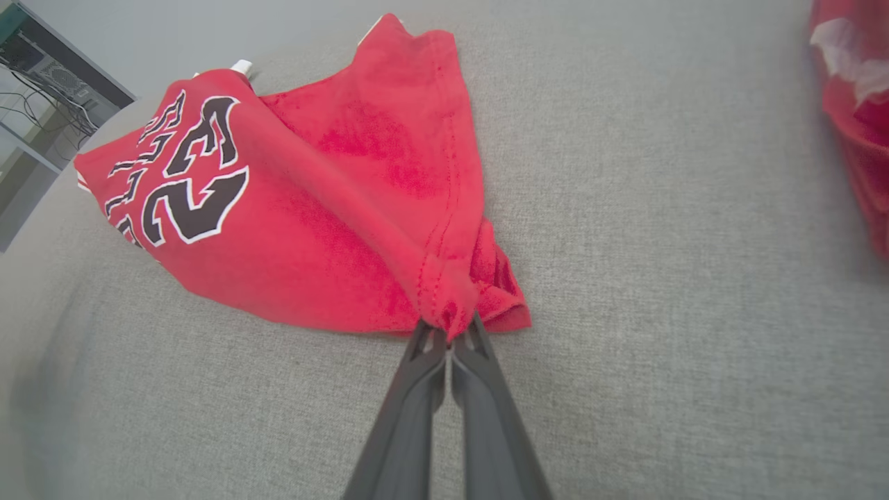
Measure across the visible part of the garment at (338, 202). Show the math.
Real span ~ 17.8 cm
Edge pixels: (151, 254), (480, 164)
Apparent span = sqrt((480 - 151)**2 + (254 - 164)**2) = 341 px
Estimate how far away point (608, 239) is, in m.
0.14
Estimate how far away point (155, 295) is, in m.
0.23
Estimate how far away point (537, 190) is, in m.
0.16
